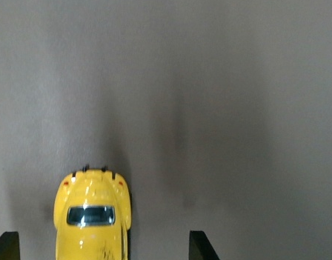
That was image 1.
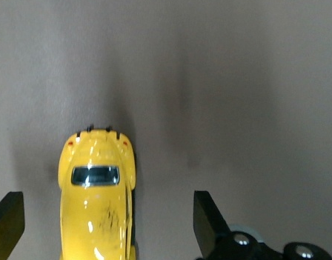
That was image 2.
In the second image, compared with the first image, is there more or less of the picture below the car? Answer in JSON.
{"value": "more"}
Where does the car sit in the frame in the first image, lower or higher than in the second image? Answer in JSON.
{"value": "lower"}
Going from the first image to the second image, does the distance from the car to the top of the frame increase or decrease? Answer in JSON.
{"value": "decrease"}
